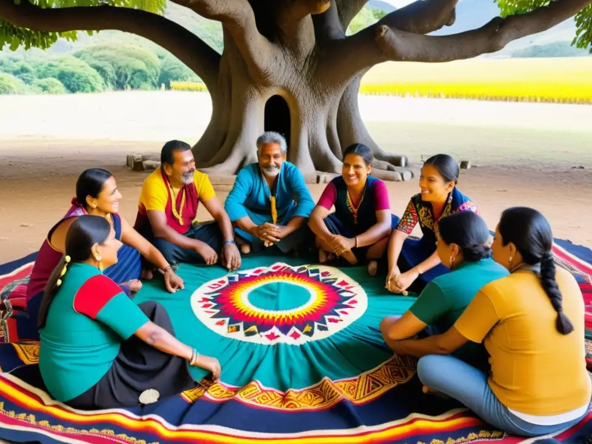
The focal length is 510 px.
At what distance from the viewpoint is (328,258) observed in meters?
3.96

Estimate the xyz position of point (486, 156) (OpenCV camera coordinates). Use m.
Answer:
(3.60, -1.23, 9.53)

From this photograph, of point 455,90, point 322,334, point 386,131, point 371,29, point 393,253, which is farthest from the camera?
point 455,90

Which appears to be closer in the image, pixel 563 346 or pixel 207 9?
pixel 563 346

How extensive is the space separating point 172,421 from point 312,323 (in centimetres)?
106

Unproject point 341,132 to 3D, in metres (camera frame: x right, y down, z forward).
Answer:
(0.71, -1.39, 7.91)

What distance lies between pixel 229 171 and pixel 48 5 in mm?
5338

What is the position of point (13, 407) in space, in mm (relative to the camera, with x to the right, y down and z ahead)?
(-1222, 803, 2202)

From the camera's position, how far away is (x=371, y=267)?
3.67m

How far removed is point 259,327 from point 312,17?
570 cm

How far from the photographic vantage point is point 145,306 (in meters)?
2.38

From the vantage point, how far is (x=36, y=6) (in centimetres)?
704

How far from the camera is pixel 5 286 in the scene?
344 centimetres

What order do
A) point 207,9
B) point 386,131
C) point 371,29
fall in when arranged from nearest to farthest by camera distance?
point 207,9 < point 371,29 < point 386,131

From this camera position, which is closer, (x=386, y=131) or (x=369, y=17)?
(x=386, y=131)

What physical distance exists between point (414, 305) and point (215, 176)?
15.4ft

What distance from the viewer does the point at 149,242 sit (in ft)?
12.0

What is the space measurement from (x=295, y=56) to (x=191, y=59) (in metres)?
1.79

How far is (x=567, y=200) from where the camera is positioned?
5.93m

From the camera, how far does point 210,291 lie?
342 centimetres

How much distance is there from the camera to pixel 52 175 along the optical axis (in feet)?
24.8

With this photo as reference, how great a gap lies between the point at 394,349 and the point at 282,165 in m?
2.01

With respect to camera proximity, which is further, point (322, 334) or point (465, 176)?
point (465, 176)
